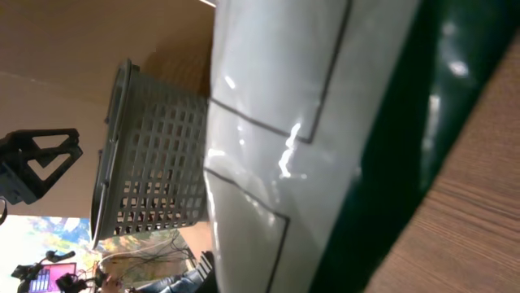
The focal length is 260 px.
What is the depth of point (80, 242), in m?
2.056
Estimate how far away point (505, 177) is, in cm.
24.9
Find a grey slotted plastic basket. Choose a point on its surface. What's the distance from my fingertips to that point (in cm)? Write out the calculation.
Where the fingertips would meet: at (257, 242), depth: about 9.5 cm
Grey slotted plastic basket: at (149, 198), depth: about 61.7 cm
Forward = object depth - fingertip depth = 61.7 - 9.5 = 52.2 cm
Right of the fingertips: about -25.4 cm
Down from the fingertips: about 9.0 cm
Distance = sqrt(forward^2 + right^2 + down^2) = sqrt(52.2^2 + (-25.4)^2 + 9.0^2) = 58.7 cm
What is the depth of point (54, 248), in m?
1.955
